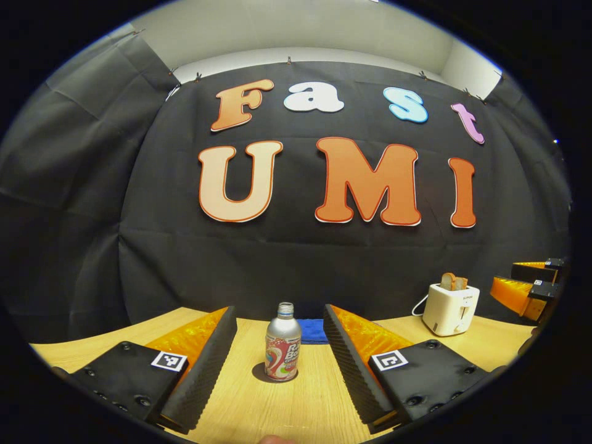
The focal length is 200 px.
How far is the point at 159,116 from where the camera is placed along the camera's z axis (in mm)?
724

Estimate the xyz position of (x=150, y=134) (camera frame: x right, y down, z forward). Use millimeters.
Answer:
(-720, -521, 705)

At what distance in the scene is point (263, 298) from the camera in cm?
60.6

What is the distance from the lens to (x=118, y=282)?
1.891 feet

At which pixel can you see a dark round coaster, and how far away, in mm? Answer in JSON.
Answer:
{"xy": [261, 374], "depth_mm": 281}

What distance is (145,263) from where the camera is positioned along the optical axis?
0.621m

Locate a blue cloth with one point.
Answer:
(312, 330)

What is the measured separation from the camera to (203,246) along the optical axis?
630 millimetres

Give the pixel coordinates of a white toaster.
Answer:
[450, 308]

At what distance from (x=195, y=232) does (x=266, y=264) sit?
28.7 centimetres

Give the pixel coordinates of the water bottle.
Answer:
(283, 349)

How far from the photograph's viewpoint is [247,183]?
646 millimetres

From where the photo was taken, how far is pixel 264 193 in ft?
2.067

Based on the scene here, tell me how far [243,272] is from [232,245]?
109 millimetres

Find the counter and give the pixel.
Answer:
[263, 407]

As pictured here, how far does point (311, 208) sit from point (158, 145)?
0.774 metres

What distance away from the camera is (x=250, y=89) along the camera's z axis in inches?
27.86

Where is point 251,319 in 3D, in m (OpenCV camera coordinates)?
(-0.149, 0.388, 0.604)

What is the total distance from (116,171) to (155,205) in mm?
287
